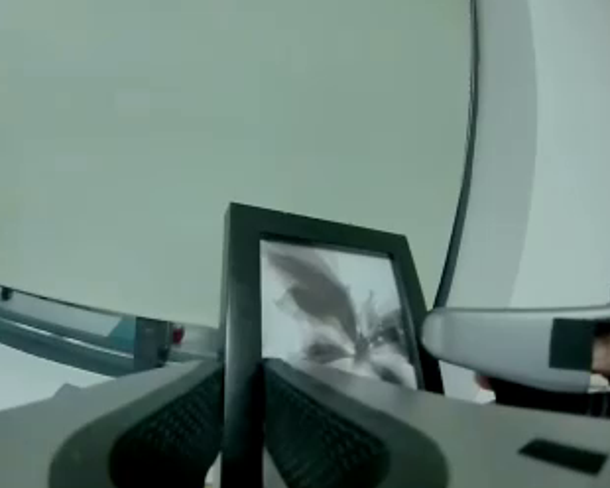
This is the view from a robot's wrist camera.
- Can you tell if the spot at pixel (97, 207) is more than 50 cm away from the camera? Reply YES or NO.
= YES
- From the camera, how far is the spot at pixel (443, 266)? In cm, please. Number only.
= 97.3
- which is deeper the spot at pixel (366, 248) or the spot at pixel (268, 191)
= spot at pixel (268, 191)
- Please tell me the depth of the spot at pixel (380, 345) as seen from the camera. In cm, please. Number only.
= 14.5
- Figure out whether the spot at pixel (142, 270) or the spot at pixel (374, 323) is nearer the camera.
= spot at pixel (374, 323)
